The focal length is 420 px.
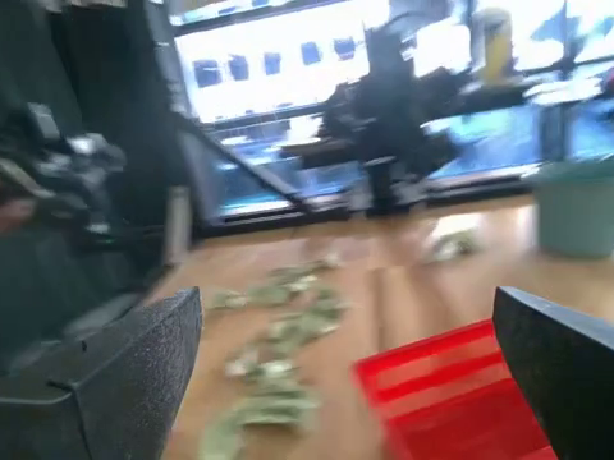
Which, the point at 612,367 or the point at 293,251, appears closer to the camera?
the point at 612,367

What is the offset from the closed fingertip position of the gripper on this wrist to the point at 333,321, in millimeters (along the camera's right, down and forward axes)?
(16, 80, 340)

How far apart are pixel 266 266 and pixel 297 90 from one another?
2079 mm

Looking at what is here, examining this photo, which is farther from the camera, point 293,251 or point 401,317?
point 293,251

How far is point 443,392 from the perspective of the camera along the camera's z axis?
313 mm

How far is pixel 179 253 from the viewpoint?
0.73 metres

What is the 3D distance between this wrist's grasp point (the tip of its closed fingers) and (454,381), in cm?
24.9

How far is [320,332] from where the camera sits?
433 mm

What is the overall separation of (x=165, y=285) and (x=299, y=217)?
27.7 cm

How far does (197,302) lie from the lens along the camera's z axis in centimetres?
10.7

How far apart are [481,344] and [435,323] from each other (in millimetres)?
97

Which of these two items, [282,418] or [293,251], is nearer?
[282,418]

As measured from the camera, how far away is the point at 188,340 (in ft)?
0.32

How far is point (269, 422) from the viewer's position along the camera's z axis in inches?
12.96

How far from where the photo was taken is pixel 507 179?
750 mm

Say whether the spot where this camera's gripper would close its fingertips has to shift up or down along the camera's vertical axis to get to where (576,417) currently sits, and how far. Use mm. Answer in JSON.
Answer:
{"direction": "down", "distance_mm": 17}

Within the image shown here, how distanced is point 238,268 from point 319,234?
0.15 m

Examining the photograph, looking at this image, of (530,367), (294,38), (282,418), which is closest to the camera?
(530,367)

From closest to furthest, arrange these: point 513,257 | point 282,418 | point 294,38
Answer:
point 282,418
point 513,257
point 294,38

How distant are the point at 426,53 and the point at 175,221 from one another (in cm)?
49.1

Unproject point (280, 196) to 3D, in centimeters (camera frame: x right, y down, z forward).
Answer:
(-5.1, -6.6, 81.9)

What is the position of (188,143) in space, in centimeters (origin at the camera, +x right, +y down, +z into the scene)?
(-22.5, -16.4, 79.8)

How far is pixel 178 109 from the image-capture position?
2.534ft

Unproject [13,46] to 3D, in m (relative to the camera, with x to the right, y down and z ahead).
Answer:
(-0.979, -0.612, 1.397)

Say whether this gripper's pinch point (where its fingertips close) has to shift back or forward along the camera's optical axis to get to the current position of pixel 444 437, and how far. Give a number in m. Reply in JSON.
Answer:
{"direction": "forward", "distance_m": 0.174}

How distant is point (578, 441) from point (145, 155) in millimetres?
985

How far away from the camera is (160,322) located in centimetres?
8.5
